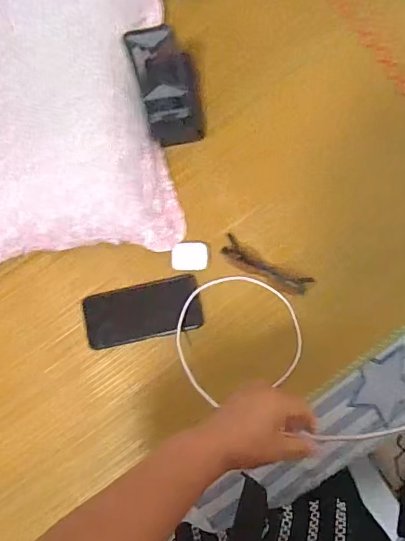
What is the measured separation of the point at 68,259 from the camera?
2.356 feet

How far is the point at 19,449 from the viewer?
2.238ft

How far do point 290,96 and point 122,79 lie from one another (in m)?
0.240

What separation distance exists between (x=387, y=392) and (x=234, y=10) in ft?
1.968

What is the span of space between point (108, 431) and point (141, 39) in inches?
20.03

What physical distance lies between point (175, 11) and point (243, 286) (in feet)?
1.376

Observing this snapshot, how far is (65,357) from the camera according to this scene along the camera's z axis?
68.1 cm

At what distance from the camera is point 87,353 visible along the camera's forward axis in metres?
0.676

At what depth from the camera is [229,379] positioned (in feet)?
2.162

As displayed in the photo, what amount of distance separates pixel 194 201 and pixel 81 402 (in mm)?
322

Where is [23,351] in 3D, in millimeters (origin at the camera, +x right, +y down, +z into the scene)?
(-248, 115, 695)

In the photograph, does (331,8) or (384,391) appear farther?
(331,8)

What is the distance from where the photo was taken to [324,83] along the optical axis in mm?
707

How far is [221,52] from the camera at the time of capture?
0.725 metres

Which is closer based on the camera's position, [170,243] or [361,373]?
[361,373]

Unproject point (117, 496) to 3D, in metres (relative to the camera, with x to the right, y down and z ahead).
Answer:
(-0.063, 0.171, 0.360)

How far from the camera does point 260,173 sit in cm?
70.4

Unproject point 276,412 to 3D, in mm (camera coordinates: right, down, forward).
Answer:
(71, 136, 443)

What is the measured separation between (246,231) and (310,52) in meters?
0.286

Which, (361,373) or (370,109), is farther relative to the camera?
(370,109)

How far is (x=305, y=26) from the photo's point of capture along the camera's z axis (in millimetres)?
722
